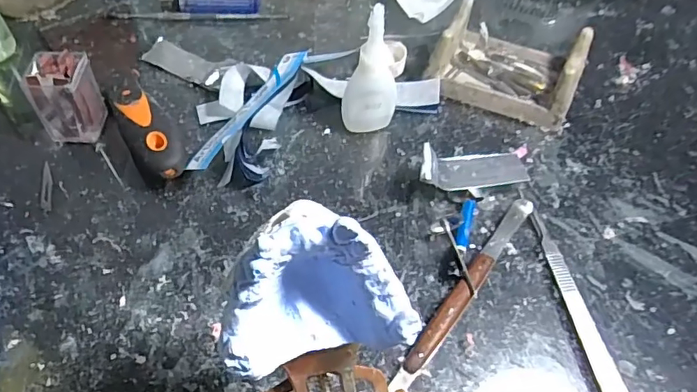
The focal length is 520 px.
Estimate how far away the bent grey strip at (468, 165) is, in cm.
32.4
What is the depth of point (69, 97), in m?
0.334
